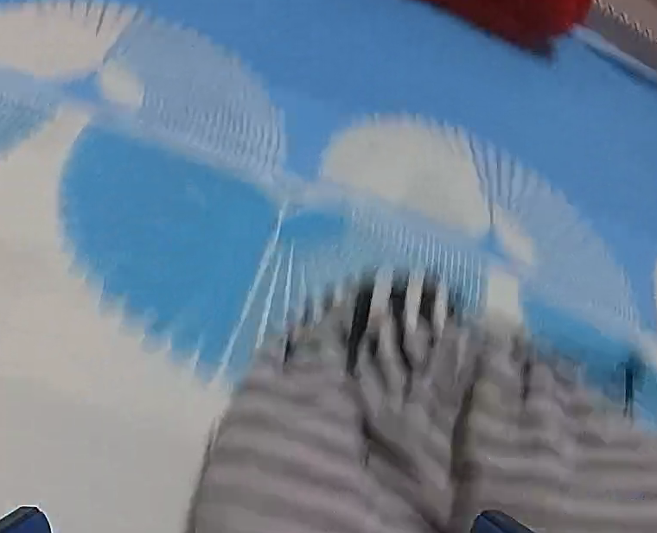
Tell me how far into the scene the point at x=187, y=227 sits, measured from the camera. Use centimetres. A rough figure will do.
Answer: Roughly 36 cm
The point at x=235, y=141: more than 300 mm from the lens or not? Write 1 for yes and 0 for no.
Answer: 1
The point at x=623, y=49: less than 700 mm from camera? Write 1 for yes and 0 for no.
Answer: 0
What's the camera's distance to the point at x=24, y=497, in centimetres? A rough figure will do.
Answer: Roughly 23 cm
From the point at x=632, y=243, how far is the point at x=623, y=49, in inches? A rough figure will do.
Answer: Roughly 23 in
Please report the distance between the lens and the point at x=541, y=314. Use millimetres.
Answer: Roughly 434 mm
